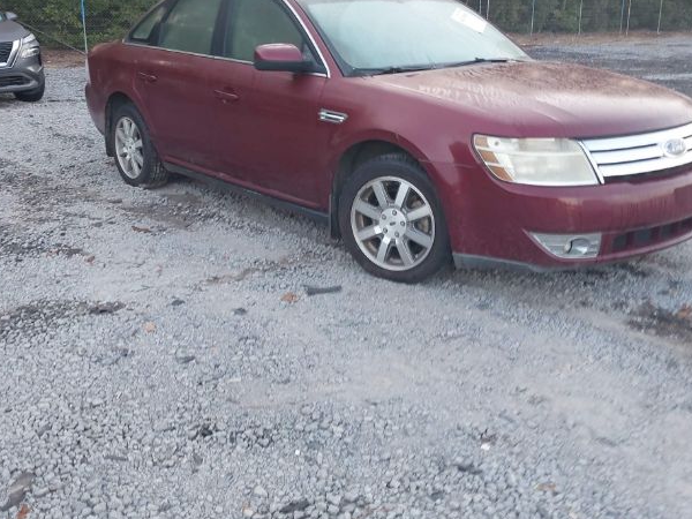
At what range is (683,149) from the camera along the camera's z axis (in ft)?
15.0

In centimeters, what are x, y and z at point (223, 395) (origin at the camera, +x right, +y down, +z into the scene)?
(-53, 58, 373)

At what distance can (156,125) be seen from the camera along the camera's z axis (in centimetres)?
658

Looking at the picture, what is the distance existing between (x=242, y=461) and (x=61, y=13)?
68.4 ft

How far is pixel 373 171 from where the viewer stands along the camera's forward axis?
483cm

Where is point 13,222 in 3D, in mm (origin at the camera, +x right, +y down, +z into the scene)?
(-2414, -272, 6272)

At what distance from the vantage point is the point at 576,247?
4299 mm

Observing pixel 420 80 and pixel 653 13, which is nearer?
pixel 420 80

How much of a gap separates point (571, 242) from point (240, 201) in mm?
3194

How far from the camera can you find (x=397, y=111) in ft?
15.3

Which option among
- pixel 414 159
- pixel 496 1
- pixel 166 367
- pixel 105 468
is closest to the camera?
pixel 105 468

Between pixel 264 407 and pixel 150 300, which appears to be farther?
pixel 150 300

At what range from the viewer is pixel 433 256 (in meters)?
4.68

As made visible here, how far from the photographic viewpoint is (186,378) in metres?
3.86

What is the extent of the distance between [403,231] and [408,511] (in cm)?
211

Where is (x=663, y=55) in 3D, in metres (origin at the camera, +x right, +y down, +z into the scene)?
(8.45, -5.42, 22.94)

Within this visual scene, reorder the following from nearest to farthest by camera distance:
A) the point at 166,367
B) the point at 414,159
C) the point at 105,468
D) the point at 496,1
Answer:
the point at 105,468 < the point at 166,367 < the point at 414,159 < the point at 496,1

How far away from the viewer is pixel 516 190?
167 inches

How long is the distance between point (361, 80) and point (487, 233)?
1.23 metres

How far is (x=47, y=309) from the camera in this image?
4648mm

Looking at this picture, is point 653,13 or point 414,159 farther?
point 653,13

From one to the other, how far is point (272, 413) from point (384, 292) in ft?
4.62

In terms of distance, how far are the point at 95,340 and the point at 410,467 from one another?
183 centimetres
